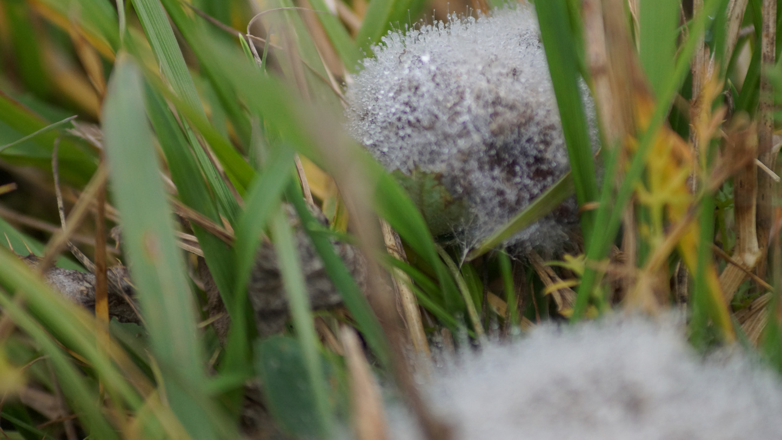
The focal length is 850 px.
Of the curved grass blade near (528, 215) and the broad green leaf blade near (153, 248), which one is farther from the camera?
curved grass blade
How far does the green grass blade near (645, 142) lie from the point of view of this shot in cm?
9.9
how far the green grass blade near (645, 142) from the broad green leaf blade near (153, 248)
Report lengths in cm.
5.6
